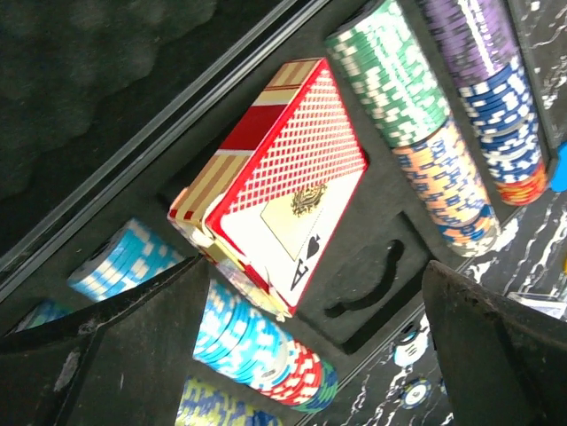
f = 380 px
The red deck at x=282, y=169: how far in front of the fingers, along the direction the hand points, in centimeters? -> Approx. 2.8 cm.
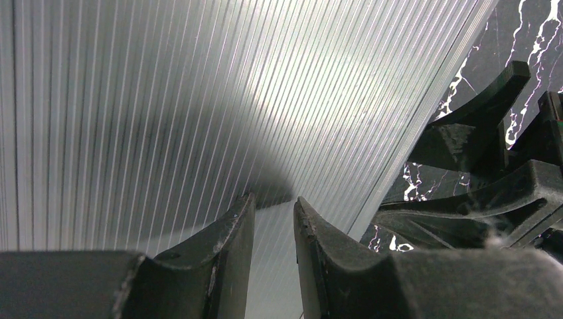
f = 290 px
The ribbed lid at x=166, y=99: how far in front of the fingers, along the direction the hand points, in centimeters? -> Approx. 0.8 cm.
